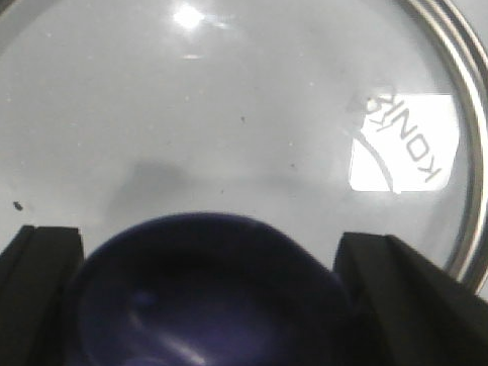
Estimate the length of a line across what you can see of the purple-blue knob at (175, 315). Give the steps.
Physical size: about 5.2 cm
Edge pixels: (68, 315), (347, 315)
Size in pixels = 347 - 68 = 279 px
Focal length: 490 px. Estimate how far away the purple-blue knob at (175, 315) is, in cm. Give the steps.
Depth = focal length * physical size / size in pixels = 490 * 5.2 / 279 = 9.1 cm
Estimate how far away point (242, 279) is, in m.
0.093
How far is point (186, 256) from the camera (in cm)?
9.2
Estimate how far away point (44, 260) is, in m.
0.094
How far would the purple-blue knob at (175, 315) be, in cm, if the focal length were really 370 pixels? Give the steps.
Depth = focal length * physical size / size in pixels = 370 * 5.2 / 279 = 6.9 cm
